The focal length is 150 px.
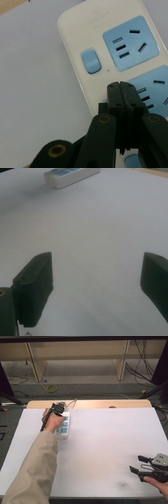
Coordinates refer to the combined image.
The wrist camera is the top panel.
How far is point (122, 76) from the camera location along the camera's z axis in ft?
0.358

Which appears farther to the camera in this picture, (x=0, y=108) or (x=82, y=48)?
(x=0, y=108)

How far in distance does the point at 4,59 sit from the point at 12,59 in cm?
1.0

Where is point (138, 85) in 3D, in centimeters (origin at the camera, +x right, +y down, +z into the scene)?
(4.0, 0.1, 10.5)

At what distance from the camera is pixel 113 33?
11.4 centimetres

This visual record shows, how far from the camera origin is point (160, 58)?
0.102 metres

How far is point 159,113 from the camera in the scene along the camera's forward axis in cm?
9.9

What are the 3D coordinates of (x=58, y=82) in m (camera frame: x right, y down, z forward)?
(-0.025, -0.001, 0.157)

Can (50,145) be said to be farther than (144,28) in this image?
No

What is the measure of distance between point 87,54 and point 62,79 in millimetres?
49

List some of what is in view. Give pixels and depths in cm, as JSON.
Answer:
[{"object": "power strip", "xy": [78, 34], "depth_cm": 12.3}]

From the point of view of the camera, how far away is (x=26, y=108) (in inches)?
6.47

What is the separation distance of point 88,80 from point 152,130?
0.068 m

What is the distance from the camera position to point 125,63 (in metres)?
0.109

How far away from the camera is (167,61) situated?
100mm

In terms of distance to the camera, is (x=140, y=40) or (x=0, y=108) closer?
(x=140, y=40)

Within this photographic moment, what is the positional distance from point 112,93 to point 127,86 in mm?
13

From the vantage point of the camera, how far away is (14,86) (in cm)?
17.1
